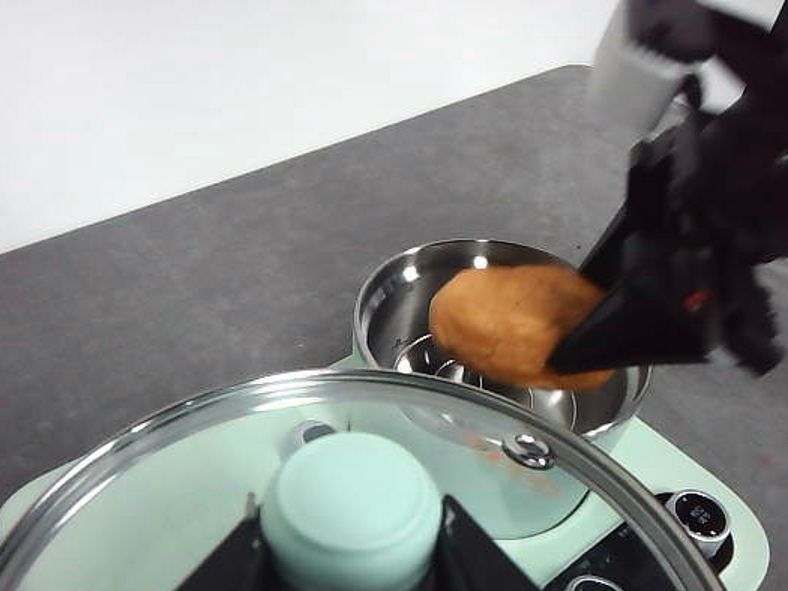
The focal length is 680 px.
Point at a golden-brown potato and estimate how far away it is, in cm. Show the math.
Location: (500, 321)
Opposite edges: (430, 327), (574, 327)
Apparent span = 574 - 430 = 144 px
Physical span ~ 7.4 cm
Distance from the camera = focal length * physical span / apparent span = 680 * 7.4 / 144 = 34.9 cm
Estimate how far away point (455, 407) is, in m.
0.19
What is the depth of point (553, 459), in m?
0.18
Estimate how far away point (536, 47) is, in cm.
90.0
